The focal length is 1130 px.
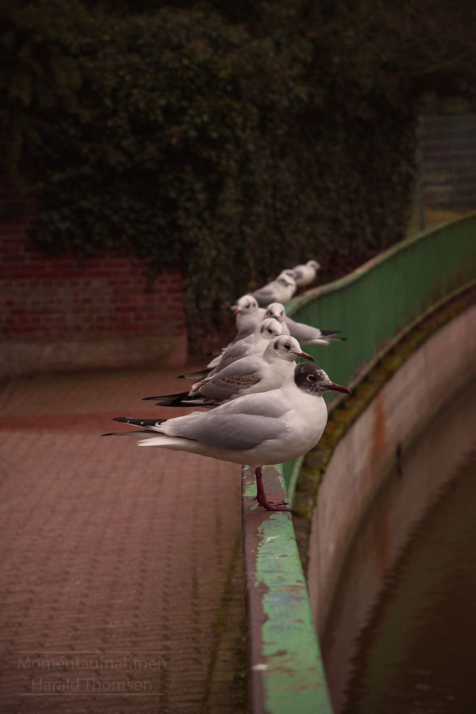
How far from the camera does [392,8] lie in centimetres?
1927

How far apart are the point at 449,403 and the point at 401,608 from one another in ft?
28.3

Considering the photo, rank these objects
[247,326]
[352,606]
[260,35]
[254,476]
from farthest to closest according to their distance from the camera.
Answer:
[260,35]
[352,606]
[247,326]
[254,476]

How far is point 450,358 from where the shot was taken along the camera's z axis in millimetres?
19672

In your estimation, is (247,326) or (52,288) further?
(52,288)

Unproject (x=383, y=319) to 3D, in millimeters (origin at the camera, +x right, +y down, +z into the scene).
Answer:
(1932, -497, 15055)

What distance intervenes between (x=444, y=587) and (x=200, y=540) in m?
4.21

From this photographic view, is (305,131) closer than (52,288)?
No

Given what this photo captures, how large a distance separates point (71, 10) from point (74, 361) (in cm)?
456

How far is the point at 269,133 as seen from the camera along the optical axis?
1702 centimetres

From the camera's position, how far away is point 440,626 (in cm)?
1058

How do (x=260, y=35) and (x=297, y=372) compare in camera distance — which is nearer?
(x=297, y=372)

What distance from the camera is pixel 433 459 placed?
16.5 m

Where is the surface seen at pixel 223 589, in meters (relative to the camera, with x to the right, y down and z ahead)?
(-0.09, 1.49, 7.26)

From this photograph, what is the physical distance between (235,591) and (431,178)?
23.6 m

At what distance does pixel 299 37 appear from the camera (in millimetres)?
17312

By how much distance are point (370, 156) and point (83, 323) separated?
316 inches

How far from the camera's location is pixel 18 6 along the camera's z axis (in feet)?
45.4

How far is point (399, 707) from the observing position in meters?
8.91

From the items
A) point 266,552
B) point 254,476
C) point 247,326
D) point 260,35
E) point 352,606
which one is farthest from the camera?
point 260,35

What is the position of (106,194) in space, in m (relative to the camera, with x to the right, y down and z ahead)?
(-1.76, -2.18, 15.22)

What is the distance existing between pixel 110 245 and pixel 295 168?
4530mm

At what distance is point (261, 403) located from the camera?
199 inches
